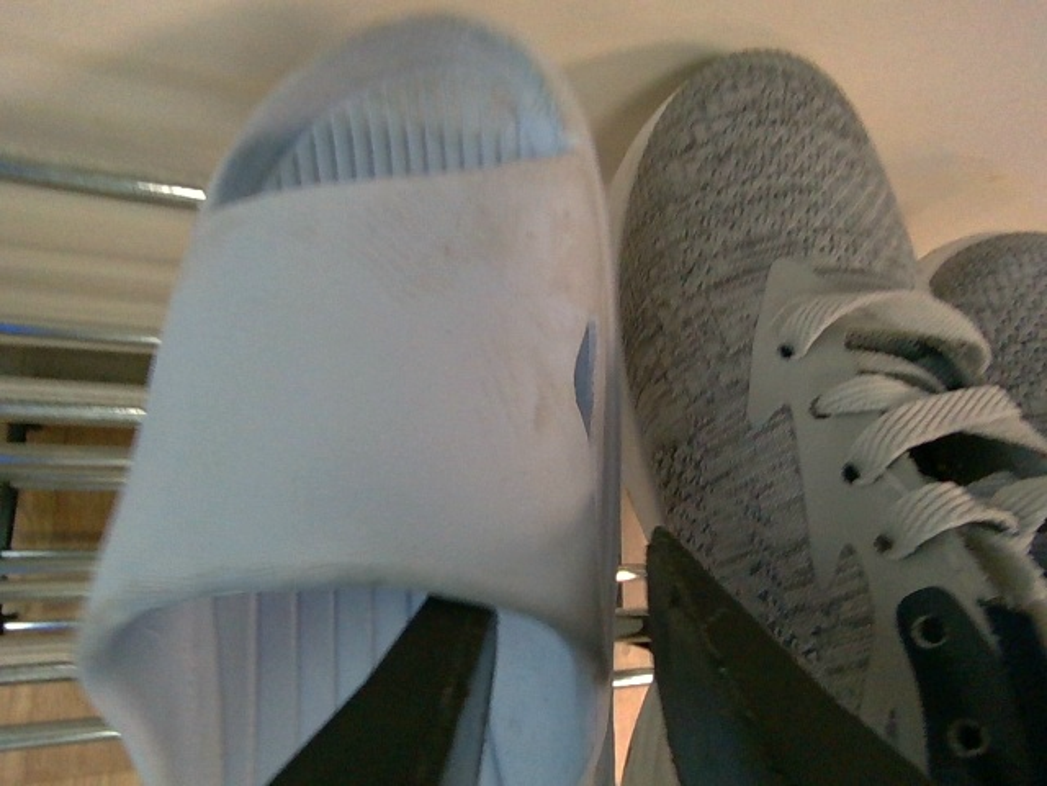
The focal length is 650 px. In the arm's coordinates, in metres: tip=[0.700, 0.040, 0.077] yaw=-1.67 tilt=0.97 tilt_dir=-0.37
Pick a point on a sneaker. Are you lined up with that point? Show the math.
Sneaker: at (769, 343)
Where the gripper would land if lowered vertically: (574, 547)
Error right in the image ≈ 0.046 m
Error up in the image ≈ 0.045 m
Image right, in the arm's axes = (cos(yaw), sin(yaw)) = (cos(-1.67), sin(-1.67)) = (-0.099, -0.995)
Image up, in the arm's axes = (-sin(yaw), cos(yaw)) = (0.995, -0.099)
Move = error right * image right + error up * image up = 0.046 * (-0.099, -0.995) + 0.045 * (0.995, -0.099) = (0.040, -0.050) m
Goal = tip + move = (0.700, 0.040) + (0.040, -0.050) = (0.740, -0.010) m
Distance to move = sqrt(0.040^2 + (-0.050)^2) = 0.064 m
Lined up (within 0.02 m)? 0.064 >= 0.02, so no
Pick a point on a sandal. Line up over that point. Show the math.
Sandal: at (393, 361)
Where the gripper would land if lowered vertically: (574, 547)
Error right in the image ≈ -0.031 m
Error up in the image ≈ 0.021 m
Image right, in the arm's axes = (cos(yaw), sin(yaw)) = (cos(-1.67), sin(-1.67)) = (-0.099, -0.995)
Image up, in the arm's axes = (-sin(yaw), cos(yaw)) = (0.995, -0.099)
Move = error right * image right + error up * image up = -0.031 * (-0.099, -0.995) + 0.021 * (0.995, -0.099) = (0.024, 0.029) m
Goal = tip + move = (0.700, 0.040) + (0.024, 0.029) = (0.724, 0.069) m
Distance to move = sqrt(0.024^2 + 0.029^2) = 0.038 m
Already lined up (within 0.02 m)? 0.038 >= 0.02, so no
